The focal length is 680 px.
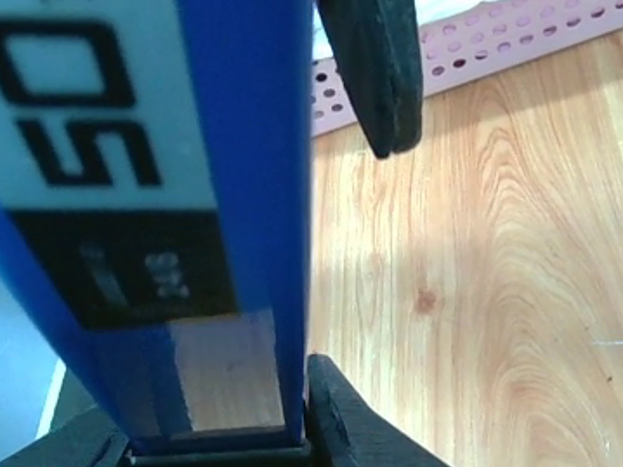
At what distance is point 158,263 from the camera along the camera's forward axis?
0.065m

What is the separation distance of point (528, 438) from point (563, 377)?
3.7 cm

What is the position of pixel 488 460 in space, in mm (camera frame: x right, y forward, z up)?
(88, 335, -114)

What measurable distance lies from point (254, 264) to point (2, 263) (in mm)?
24

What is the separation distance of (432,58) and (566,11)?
0.284 ft

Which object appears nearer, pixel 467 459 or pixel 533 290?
pixel 467 459

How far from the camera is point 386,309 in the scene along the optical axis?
412 millimetres

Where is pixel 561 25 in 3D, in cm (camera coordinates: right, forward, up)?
(16.2, 45.9, 13.5)

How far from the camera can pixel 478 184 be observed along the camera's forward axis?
1.445 feet

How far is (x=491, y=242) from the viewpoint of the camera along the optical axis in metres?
0.410

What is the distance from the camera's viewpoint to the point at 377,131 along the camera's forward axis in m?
0.087

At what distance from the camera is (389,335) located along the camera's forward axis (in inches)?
15.74

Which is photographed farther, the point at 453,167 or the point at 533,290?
the point at 453,167

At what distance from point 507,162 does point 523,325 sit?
0.118 meters

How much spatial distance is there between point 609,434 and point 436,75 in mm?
267

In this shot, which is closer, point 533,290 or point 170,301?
point 170,301

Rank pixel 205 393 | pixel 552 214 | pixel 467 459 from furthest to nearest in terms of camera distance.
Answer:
pixel 552 214
pixel 467 459
pixel 205 393

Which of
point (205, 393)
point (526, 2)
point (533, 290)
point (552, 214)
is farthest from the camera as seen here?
point (526, 2)

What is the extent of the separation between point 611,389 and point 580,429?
26 mm

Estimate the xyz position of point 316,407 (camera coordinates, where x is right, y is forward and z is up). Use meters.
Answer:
(0.001, 0.111, -0.029)

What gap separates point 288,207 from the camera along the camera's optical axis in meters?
0.062

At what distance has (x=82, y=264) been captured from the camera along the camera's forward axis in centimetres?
6.3

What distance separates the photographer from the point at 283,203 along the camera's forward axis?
6.1 centimetres
